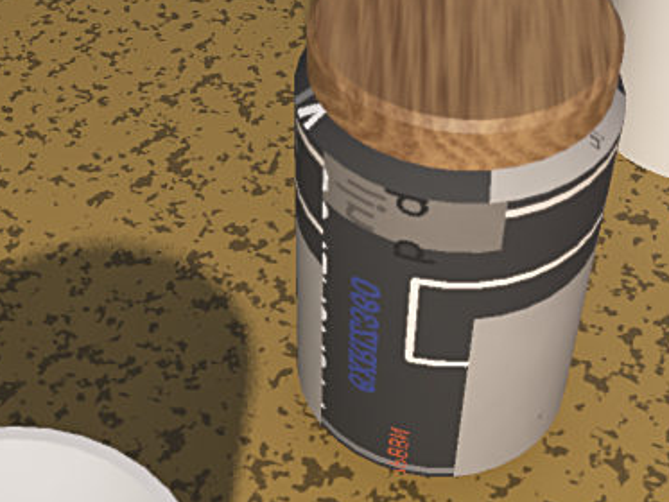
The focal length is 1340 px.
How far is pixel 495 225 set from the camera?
11.77 inches

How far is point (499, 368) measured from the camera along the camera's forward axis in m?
0.340

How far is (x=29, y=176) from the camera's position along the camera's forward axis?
45.7 cm

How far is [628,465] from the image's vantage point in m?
0.384

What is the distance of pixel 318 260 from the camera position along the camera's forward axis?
1.097ft

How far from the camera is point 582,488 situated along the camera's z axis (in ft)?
1.244
